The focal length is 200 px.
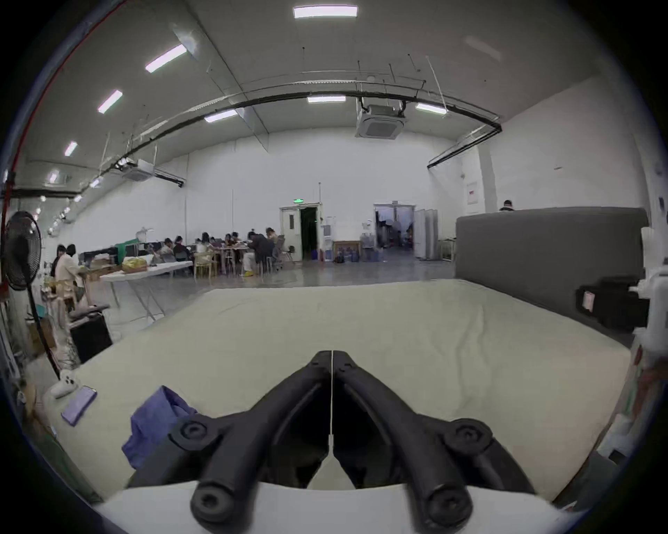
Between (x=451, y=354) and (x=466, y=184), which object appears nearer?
(x=451, y=354)

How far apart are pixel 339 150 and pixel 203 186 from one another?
5.855 metres

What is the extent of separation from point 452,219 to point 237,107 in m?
8.439

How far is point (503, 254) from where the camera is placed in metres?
0.927

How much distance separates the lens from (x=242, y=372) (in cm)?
45.1

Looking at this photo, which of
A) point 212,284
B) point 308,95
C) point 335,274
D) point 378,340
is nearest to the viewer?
point 378,340

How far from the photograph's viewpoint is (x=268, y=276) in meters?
4.759

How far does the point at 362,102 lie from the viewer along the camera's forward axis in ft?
10.161

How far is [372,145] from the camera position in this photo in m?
6.818

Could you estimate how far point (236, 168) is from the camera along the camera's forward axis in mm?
6711

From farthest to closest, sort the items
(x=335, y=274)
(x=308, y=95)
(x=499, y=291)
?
1. (x=335, y=274)
2. (x=308, y=95)
3. (x=499, y=291)

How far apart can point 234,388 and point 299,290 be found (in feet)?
3.092

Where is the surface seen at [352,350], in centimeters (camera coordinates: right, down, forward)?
(5.7, 25.5, 57.4)

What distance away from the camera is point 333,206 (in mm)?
7163

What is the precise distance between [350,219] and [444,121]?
5.557m

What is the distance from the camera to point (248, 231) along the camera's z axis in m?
7.111

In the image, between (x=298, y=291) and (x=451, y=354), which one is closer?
(x=451, y=354)

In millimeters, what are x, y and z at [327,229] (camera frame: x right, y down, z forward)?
(-238, -1415, 7147)

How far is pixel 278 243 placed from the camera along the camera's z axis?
5477mm

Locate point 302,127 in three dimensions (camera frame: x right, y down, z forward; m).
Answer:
(-1.241, -5.535, 6.457)

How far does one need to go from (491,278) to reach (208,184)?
918.2cm

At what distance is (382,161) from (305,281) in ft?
19.393
